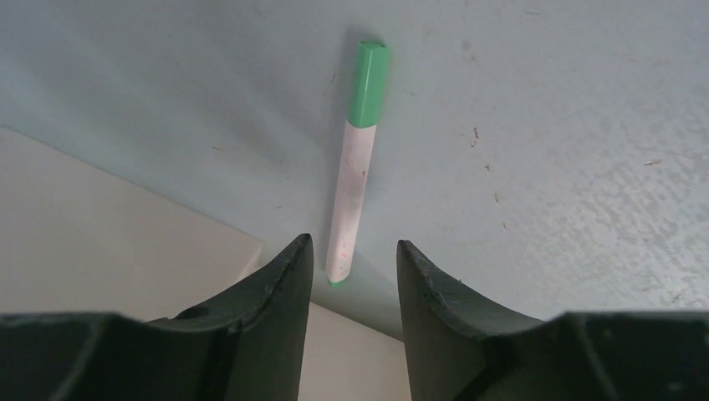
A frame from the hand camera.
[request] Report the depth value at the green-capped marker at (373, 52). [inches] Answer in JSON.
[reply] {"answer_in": 5.0}
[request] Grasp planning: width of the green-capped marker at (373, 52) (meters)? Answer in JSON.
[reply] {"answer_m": 0.012}
